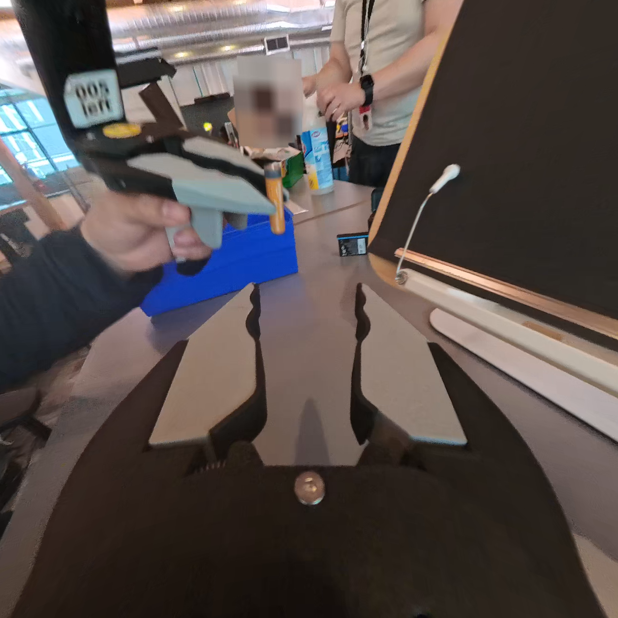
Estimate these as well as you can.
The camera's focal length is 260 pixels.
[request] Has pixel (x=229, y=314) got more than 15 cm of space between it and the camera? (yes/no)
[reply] no
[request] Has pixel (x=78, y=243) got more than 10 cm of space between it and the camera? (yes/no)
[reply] yes
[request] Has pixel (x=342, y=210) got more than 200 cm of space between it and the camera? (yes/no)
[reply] no
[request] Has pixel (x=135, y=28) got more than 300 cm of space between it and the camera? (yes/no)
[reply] yes
